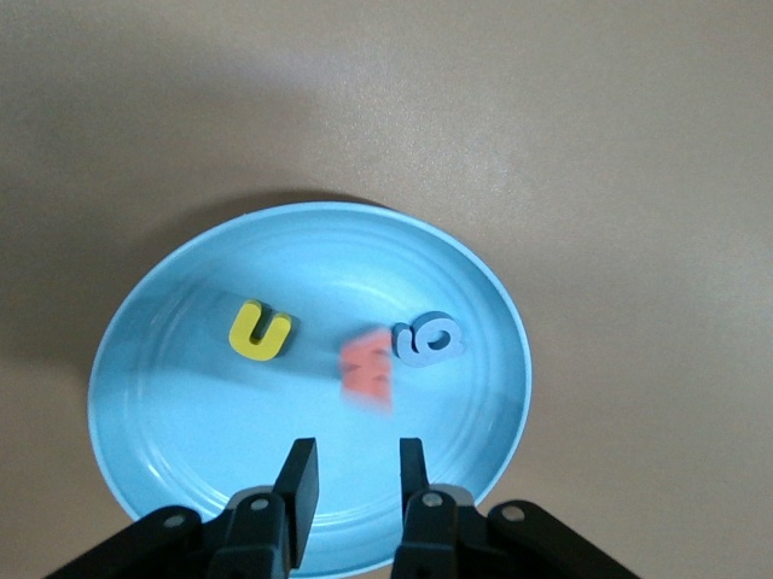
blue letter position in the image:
(428, 341)
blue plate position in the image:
(146, 399)
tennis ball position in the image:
not in frame
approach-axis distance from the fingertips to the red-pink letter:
67 mm
